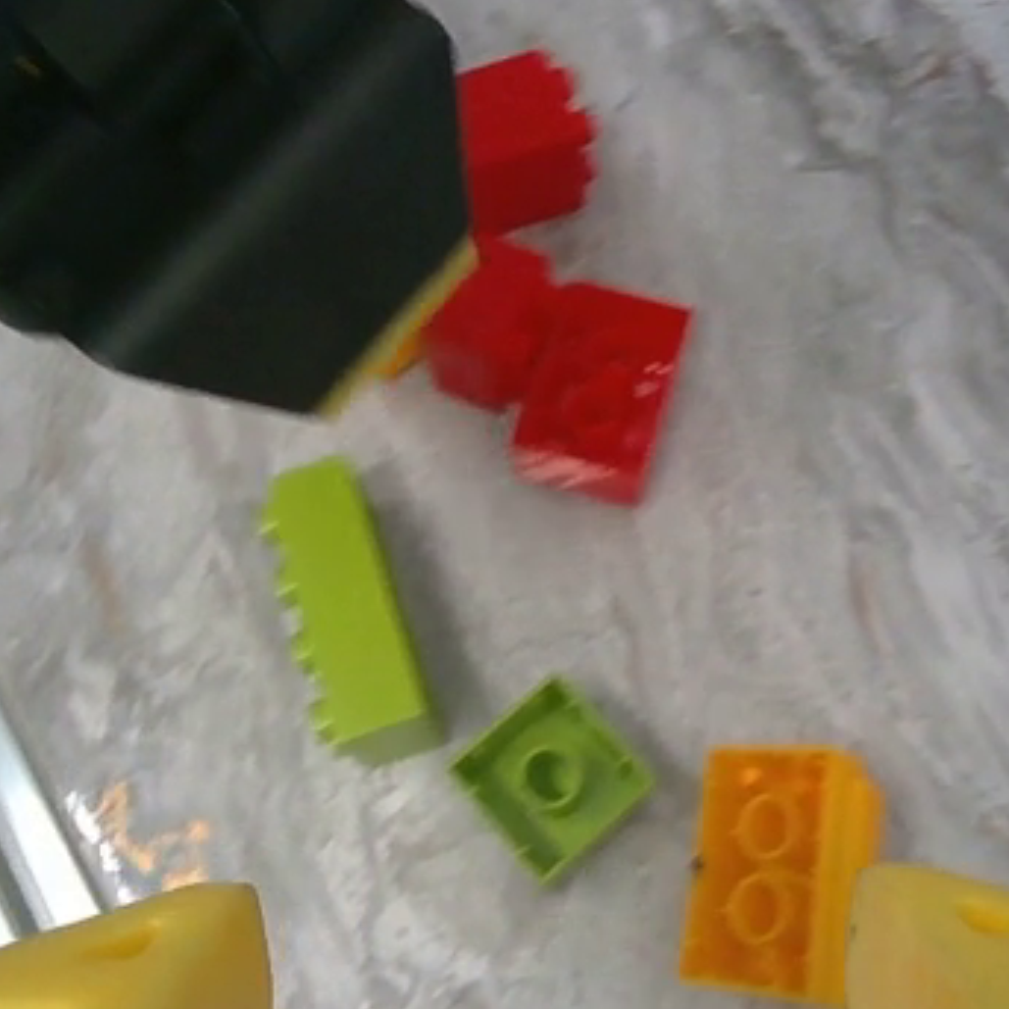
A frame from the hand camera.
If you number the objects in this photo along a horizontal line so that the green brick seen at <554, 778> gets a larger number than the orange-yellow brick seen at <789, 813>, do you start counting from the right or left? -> right
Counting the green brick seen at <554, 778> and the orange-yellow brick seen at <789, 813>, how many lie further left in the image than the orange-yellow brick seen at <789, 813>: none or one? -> one
